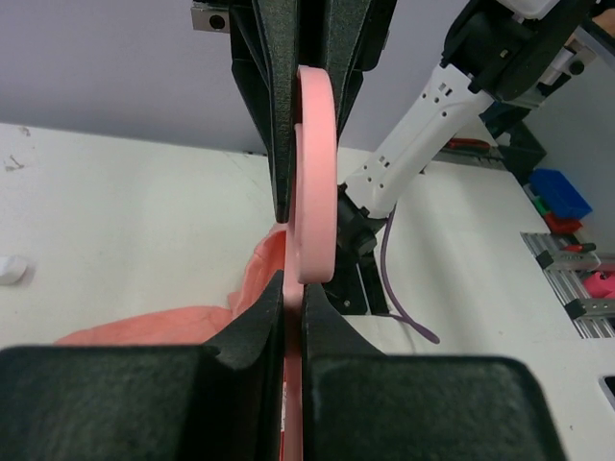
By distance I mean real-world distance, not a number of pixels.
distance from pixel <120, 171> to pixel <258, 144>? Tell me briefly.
~0.275 metres

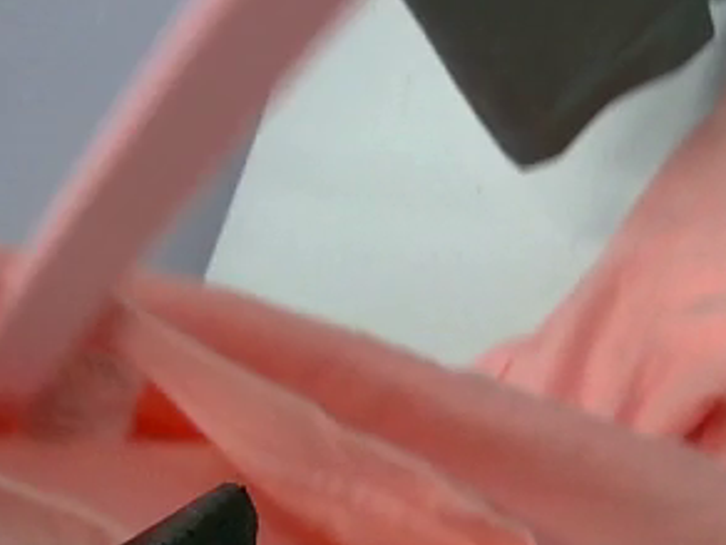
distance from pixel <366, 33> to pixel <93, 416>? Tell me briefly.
~0.515 metres

